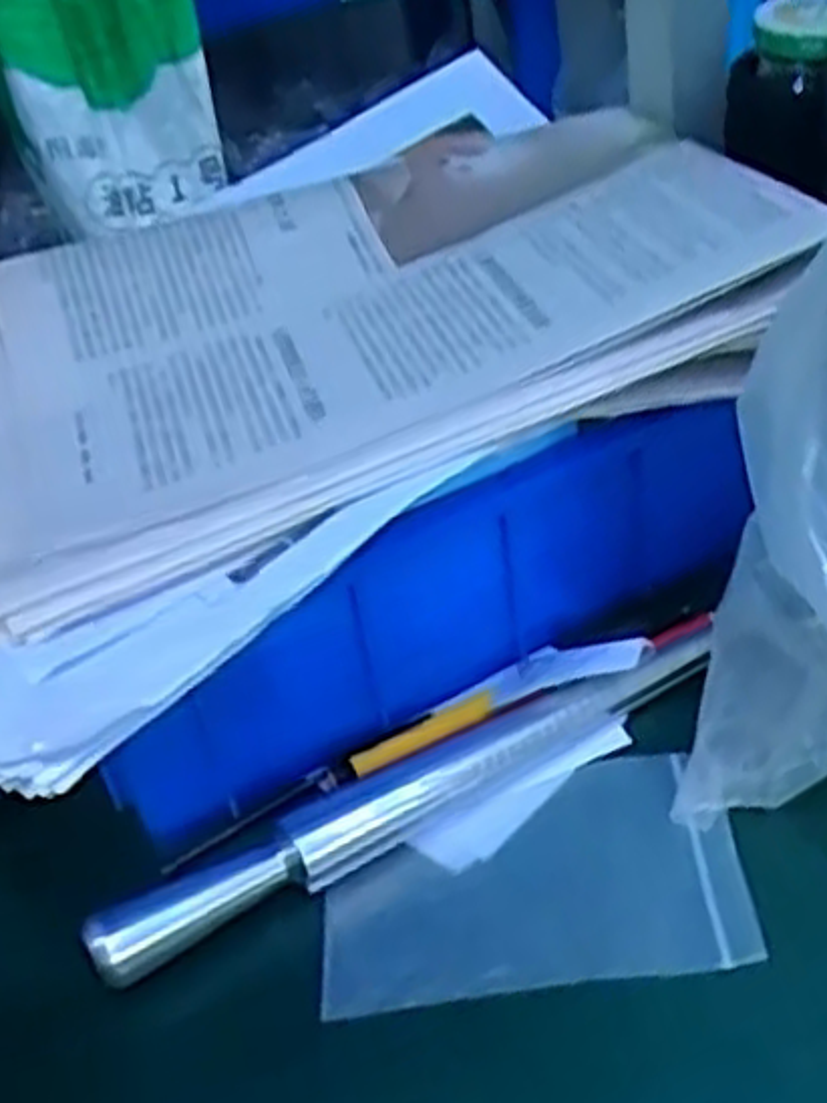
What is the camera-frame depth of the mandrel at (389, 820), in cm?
41.3
